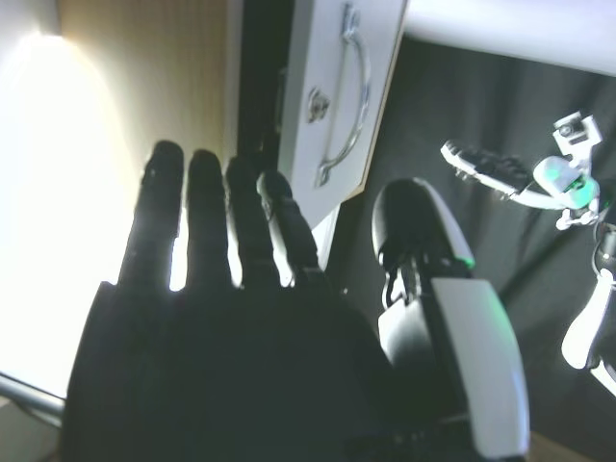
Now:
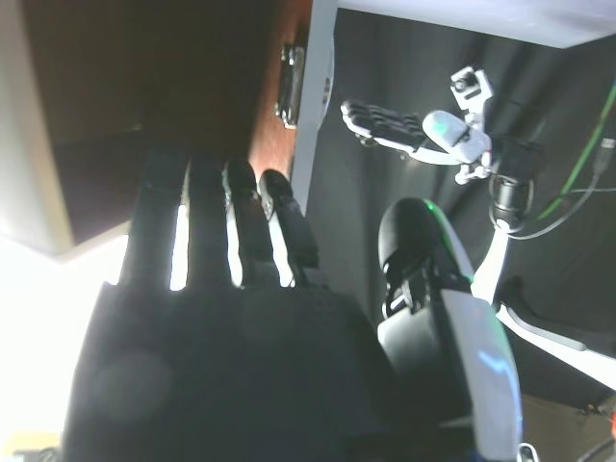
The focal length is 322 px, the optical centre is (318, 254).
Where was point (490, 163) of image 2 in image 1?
[597, 210]
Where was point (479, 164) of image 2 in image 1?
[587, 210]
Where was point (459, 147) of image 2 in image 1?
[569, 193]
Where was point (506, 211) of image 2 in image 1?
[610, 260]
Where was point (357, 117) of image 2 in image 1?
[463, 153]
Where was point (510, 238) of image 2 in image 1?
[612, 289]
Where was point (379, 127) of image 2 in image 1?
[485, 165]
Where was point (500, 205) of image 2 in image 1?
[605, 254]
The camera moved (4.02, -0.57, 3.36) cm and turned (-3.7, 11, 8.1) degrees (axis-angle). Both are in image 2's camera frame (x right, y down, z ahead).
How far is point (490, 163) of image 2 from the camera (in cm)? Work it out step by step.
Match in image 1: (597, 210)
Lens distortion: too large to triangulate
Depth ≈ 49.0 cm
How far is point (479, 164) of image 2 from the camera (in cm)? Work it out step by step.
Match in image 1: (587, 210)
Lens distortion: too large to triangulate
Depth ≈ 48.9 cm
